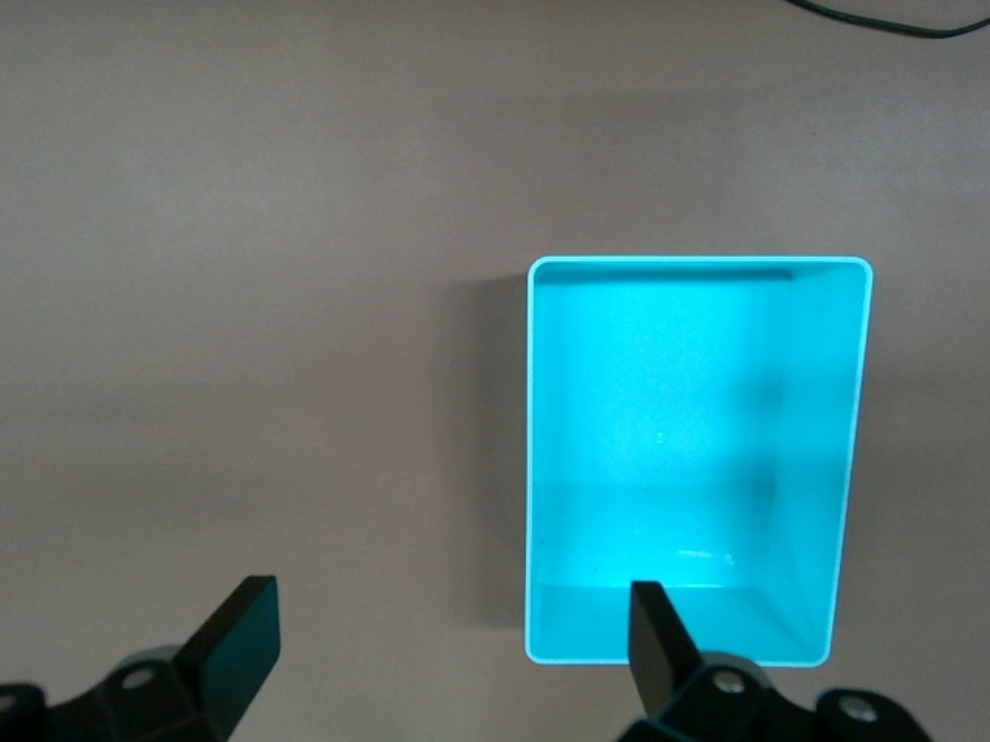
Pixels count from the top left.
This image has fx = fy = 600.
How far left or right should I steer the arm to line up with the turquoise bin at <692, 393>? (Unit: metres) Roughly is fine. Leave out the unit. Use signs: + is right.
+0.19

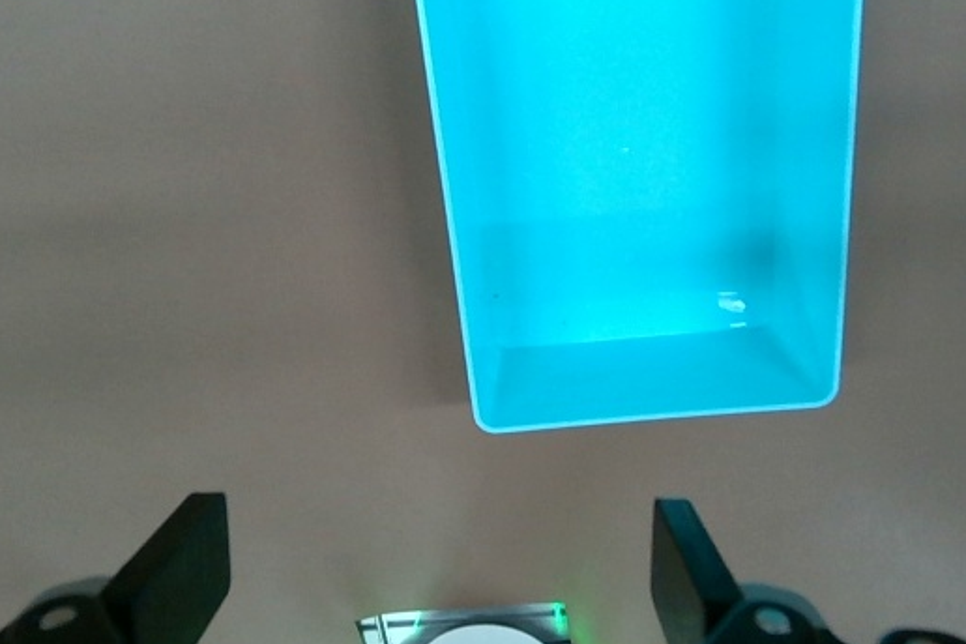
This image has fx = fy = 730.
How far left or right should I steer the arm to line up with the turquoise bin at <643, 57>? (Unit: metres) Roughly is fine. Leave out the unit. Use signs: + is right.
+0.12

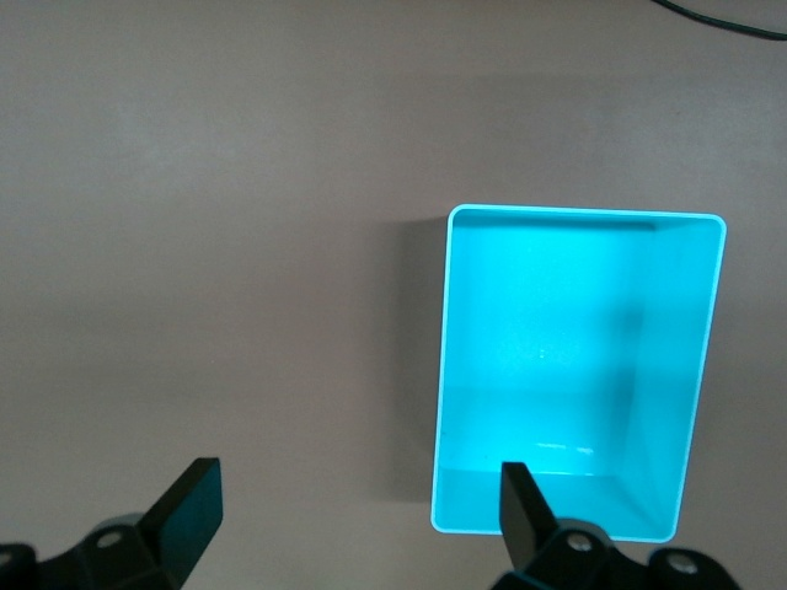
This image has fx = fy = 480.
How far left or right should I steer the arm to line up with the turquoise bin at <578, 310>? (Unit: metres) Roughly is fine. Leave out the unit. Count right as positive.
+0.21

